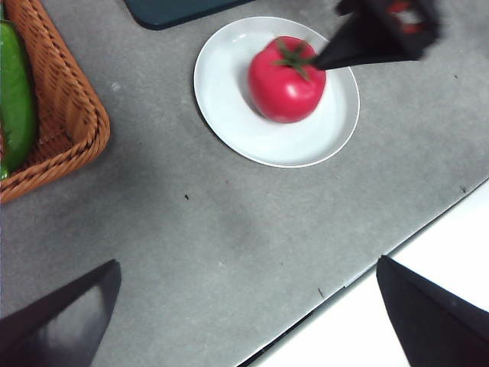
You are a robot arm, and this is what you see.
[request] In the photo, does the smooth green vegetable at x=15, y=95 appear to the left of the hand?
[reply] Yes.
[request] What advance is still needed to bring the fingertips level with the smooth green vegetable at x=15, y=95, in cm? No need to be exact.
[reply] Close to 20 centimeters.
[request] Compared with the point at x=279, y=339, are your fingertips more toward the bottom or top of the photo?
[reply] The fingertips are nearer the top of the photo than the point at x=279, y=339.
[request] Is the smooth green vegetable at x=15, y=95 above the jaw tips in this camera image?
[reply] Yes.
